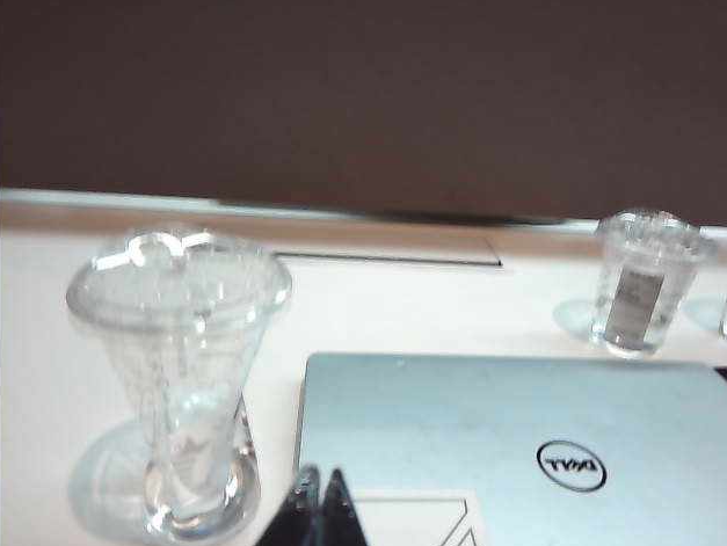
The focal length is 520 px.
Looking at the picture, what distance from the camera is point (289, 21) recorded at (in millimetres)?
620

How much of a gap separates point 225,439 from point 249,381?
0.539 ft

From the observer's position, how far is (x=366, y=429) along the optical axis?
331 mm

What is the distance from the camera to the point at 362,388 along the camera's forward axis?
1.207 feet

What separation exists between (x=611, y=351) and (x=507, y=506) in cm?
24.6

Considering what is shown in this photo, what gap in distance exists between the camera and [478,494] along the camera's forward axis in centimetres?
29.0

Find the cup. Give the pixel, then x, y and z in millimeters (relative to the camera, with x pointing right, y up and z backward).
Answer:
(181, 380), at (-73, -43, -212)

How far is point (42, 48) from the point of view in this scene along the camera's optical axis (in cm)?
62.7

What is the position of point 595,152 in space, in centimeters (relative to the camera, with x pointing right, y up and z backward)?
(31.3, 16.3, -70.8)

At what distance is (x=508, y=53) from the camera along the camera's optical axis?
64.4 cm

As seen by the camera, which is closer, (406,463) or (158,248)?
(158,248)

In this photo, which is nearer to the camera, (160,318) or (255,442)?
(160,318)

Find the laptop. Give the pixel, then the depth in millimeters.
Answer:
(504,450), 322 millimeters

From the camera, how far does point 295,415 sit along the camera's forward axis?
1.215 feet

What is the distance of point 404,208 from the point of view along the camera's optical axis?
74.2 centimetres

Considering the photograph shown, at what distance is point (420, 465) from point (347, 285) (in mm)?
275

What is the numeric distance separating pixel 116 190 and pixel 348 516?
0.73 metres

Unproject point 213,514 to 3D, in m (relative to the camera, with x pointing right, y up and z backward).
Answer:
(-0.076, -0.123, -0.270)

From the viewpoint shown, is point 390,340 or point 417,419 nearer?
point 417,419
